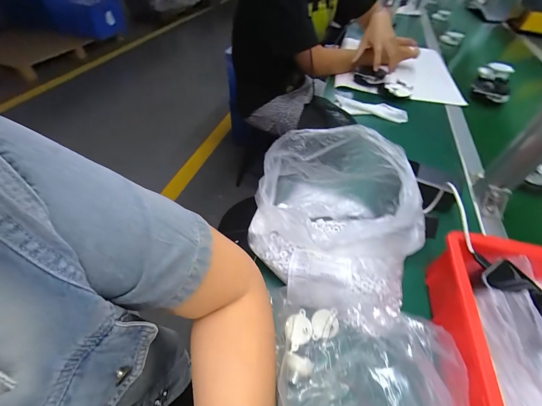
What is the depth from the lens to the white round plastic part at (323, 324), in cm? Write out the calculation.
Opposite edges: (325, 309), (325, 338)
Physical size across the view ≈ 3.6 cm
Size in the image = 338 - 309 = 29 px
Focal length ≈ 260 px
Distance from the camera = focal length × physical size / size in the image = 260 × 3.6 / 29 = 32.3 cm
